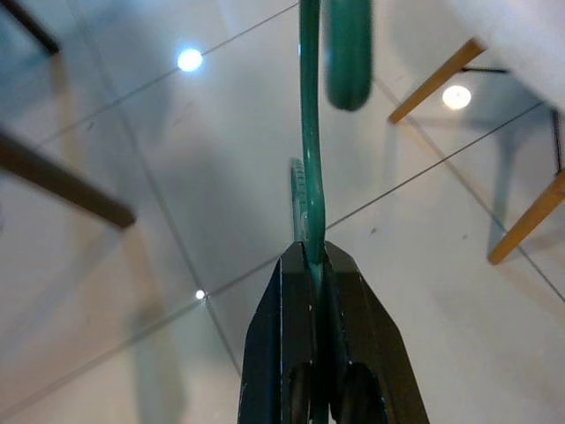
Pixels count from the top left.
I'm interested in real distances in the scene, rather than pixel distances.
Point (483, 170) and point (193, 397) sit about 29.1 inches from each other.
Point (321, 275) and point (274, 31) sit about 38.8 inches from each other.
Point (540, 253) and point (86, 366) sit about 36.1 inches from each other.
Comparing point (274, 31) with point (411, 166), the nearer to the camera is point (411, 166).
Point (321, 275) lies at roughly 3.5 inches from the camera.
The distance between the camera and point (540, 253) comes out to 27.7 inches.
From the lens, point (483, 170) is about 30.3 inches away.
